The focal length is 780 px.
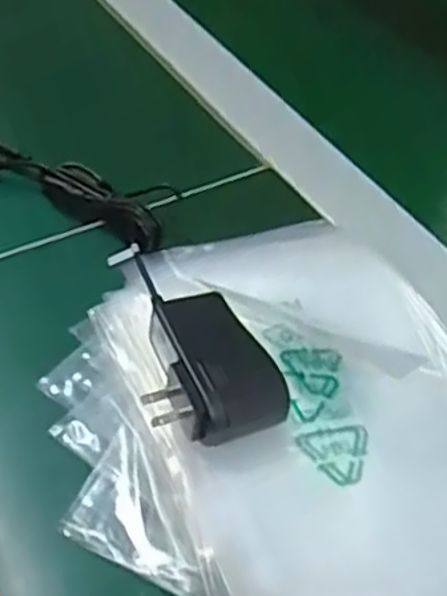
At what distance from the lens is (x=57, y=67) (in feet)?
2.180

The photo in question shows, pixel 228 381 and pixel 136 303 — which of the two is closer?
pixel 228 381

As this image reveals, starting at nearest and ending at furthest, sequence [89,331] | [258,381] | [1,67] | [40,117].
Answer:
[258,381], [89,331], [1,67], [40,117]

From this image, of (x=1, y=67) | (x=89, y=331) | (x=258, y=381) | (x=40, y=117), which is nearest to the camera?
(x=258, y=381)

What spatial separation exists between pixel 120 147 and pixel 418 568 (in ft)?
1.797

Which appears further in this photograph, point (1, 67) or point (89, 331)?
point (1, 67)

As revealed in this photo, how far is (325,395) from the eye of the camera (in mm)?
381

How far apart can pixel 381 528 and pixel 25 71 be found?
0.486 meters

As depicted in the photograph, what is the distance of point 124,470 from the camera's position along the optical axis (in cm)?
36.1

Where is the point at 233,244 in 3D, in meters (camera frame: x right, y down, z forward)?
(0.005, -0.031, 0.454)

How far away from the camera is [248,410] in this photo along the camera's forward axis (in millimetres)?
349

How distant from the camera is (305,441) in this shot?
0.362 metres

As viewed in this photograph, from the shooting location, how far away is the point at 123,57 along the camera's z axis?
0.708 metres

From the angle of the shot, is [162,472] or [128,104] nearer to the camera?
[162,472]

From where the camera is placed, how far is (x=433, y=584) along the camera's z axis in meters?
0.329

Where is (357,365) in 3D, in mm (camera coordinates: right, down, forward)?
(65, 33, 393)

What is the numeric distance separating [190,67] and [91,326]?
526mm

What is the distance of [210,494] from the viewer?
0.338m

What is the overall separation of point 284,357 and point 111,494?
0.355 ft

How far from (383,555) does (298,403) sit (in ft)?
0.253

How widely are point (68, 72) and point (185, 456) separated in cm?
44.0

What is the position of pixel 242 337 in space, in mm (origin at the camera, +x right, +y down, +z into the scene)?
(9, 18, 369)

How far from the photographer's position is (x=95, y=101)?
0.719m
